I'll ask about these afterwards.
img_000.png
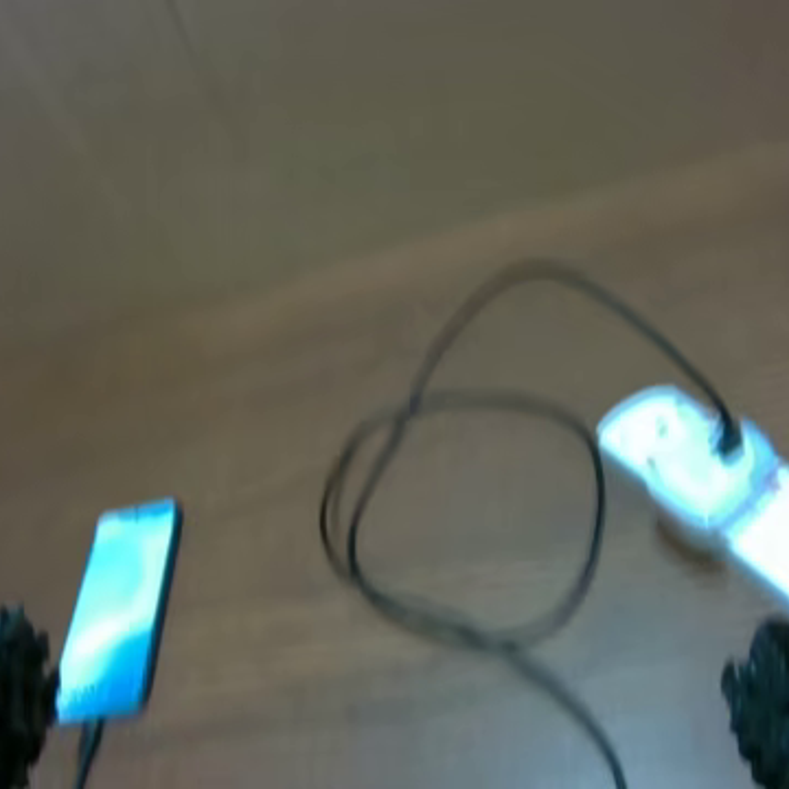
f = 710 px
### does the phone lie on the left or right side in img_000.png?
Left

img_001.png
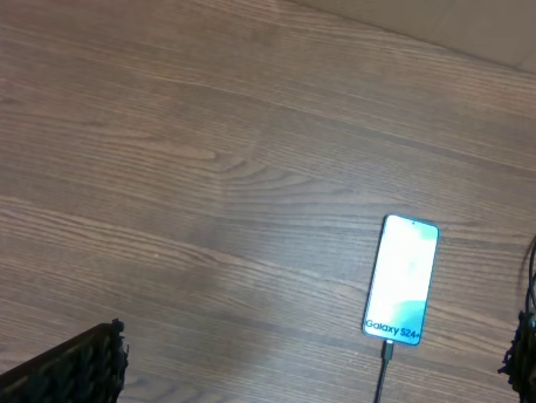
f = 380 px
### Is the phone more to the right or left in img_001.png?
Right

